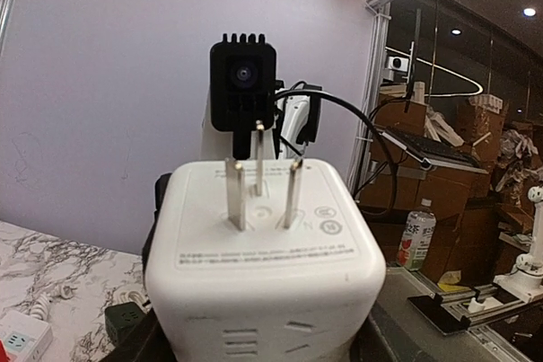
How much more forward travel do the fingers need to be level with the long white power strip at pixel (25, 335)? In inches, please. ~3.3 in
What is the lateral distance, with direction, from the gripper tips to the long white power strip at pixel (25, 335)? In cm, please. 33.0 cm to the left
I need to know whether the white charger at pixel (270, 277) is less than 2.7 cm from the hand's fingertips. Nope
